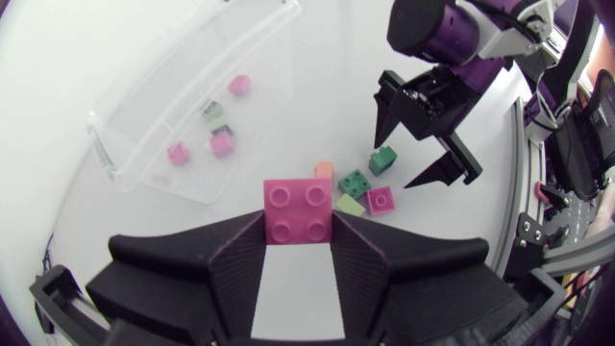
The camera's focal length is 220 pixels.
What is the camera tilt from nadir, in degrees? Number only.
22
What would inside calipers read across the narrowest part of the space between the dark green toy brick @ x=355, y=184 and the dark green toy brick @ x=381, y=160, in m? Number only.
0.016
